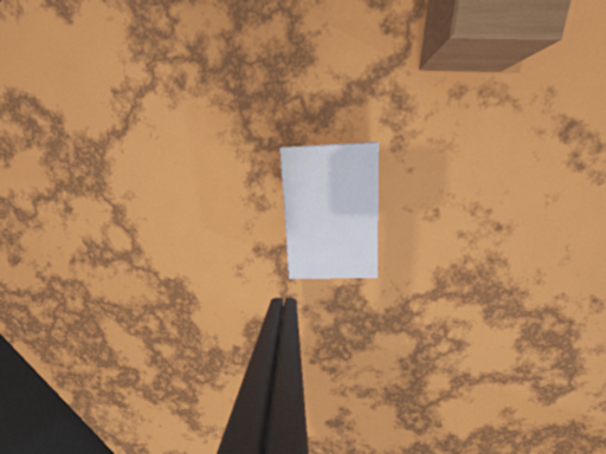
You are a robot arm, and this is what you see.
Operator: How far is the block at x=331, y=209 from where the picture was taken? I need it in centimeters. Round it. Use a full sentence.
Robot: The distance from the camera to the block at x=331, y=209 is 13 centimetres.
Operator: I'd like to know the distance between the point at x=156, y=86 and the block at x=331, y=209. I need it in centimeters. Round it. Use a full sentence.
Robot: Between the point at x=156, y=86 and the block at x=331, y=209, the distance is 12 centimetres.
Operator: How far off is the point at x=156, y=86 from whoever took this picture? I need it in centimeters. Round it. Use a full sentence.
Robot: Measured from the camera, the point at x=156, y=86 is 15 centimetres away.
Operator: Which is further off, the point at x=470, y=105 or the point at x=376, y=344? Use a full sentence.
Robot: When the point at x=470, y=105 and the point at x=376, y=344 are compared by camera distance, the farther is the point at x=376, y=344.
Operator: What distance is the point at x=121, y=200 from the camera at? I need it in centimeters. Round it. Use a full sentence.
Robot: The range from the camera to the point at x=121, y=200 is 17 centimetres.
